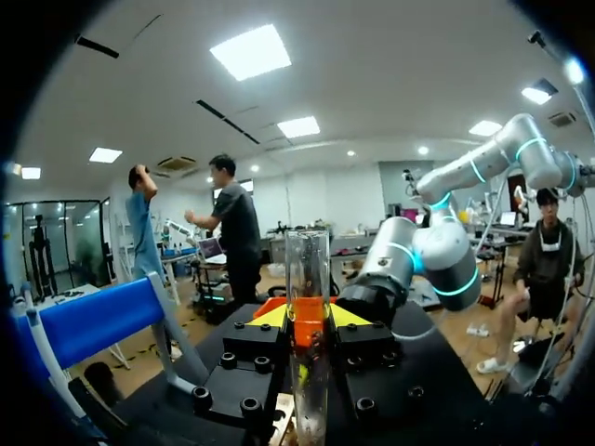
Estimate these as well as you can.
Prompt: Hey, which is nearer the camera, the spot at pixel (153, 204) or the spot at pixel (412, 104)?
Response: The spot at pixel (412, 104), by the look of it.

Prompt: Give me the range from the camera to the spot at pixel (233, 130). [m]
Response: Around 2.68 meters.

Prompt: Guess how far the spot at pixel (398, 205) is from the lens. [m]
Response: It's 4.82 meters away.

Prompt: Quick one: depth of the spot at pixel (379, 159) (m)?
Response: Close to 4.78 meters.

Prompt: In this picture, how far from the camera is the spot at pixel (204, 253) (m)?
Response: It's about 1.94 meters away.

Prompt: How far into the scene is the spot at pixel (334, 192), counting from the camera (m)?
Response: It's roughly 5.20 meters from the lens.

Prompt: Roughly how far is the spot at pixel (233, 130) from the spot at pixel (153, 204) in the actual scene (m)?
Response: Approximately 3.01 meters.

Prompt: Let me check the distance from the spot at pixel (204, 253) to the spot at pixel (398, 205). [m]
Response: It comes to 4.66 meters.

